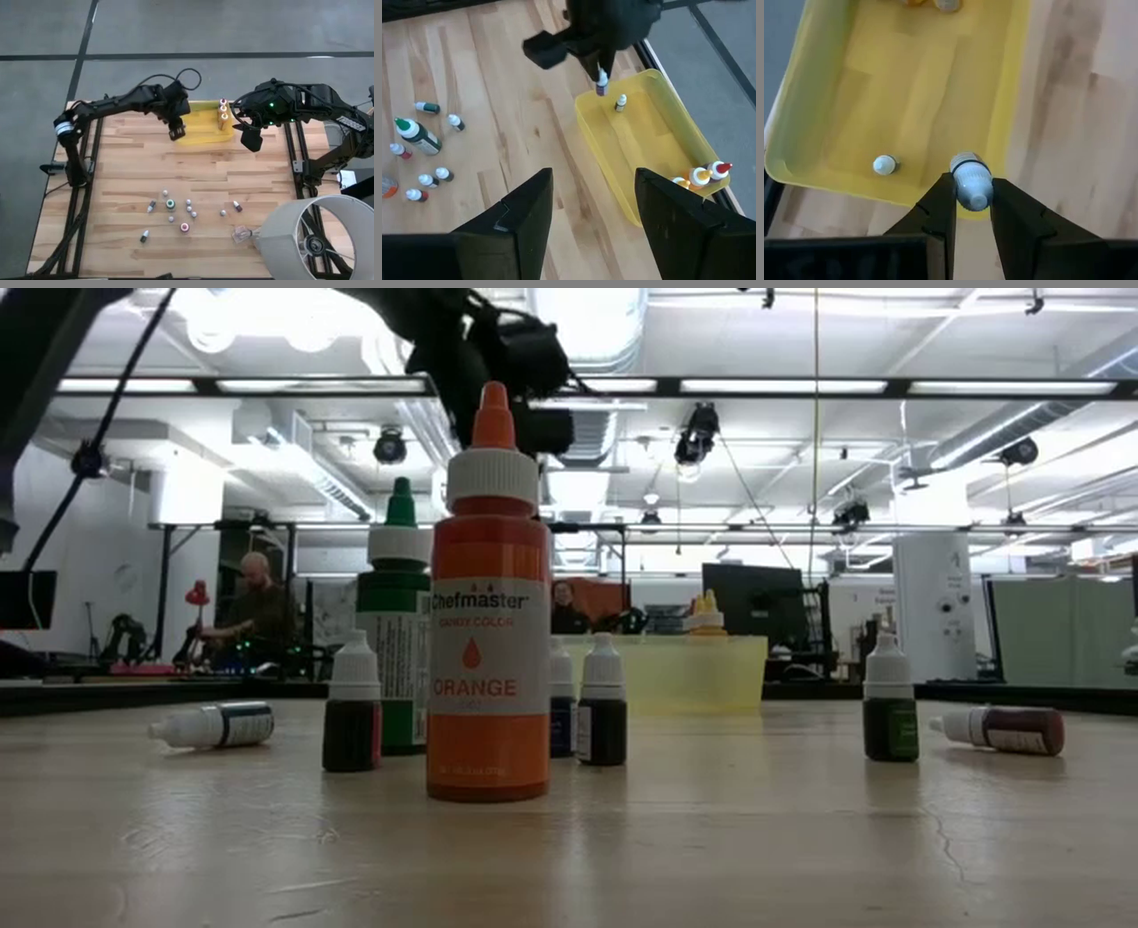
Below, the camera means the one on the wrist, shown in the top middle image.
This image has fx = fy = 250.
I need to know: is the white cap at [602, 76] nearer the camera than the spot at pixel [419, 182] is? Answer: yes
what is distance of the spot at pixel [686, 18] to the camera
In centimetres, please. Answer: approx. 180.5 cm
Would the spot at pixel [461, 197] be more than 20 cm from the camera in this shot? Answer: yes
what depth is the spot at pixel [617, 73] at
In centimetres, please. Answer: approx. 56.5 cm
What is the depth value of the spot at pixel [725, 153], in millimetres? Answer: approx. 1425 mm
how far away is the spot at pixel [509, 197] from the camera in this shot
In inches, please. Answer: approx. 3.1 in
